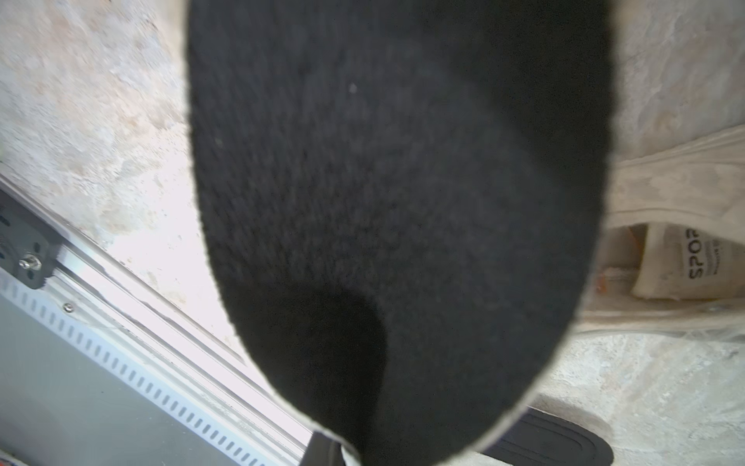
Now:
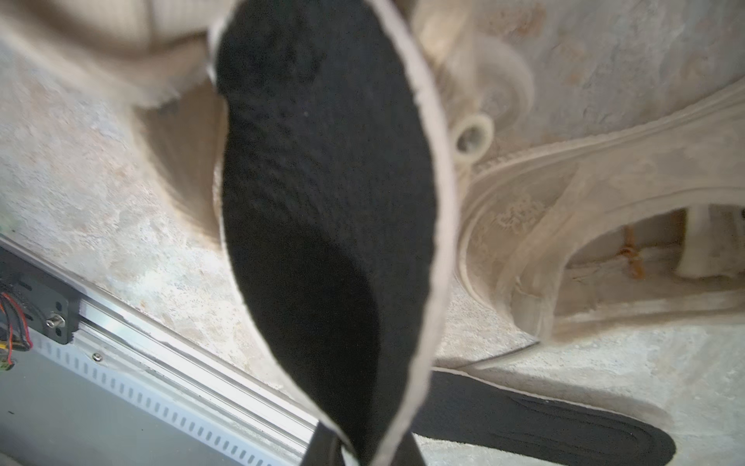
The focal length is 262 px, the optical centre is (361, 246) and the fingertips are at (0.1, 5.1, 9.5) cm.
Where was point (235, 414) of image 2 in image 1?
[206, 386]
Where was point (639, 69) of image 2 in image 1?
[622, 115]
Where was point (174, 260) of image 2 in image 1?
[171, 218]
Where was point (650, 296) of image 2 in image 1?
[609, 308]
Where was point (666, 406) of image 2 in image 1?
[610, 420]
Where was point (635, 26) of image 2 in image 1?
[623, 78]
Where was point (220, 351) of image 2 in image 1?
[202, 318]
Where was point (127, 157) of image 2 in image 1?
[143, 108]
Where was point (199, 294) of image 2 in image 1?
[191, 257]
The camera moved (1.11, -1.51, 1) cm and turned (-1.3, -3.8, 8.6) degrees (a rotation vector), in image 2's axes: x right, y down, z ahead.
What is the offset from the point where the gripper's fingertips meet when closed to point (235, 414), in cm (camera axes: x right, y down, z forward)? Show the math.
Match in image 1: (206, 386)
Lens distortion: small, but non-square pixels can throw off triangulation
Depth ≈ 28.4 cm
Right of the camera ≈ -13.6 cm
Down from the camera ≈ 17.0 cm
Offset = (right, down, depth) - fingertips = (-13.6, 17.0, 28.4) - (0.1, 5.1, 9.5) = (-13.7, 11.9, 18.9) cm
Would the fingertips close on that exact spot? no
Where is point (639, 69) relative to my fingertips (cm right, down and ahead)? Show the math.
Match in image 1: (622, 115)
Lens distortion: small, but non-square pixels can throw off triangulation
Depth ≈ 13.3 cm
Right of the camera ≈ 14.2 cm
Down from the camera ≈ -8.4 cm
Offset = (right, down, depth) - fingertips = (14.2, -8.4, 13.3) - (0.1, 5.1, 9.5) = (14.1, -13.5, 3.8) cm
Would the fingertips close on that exact spot? no
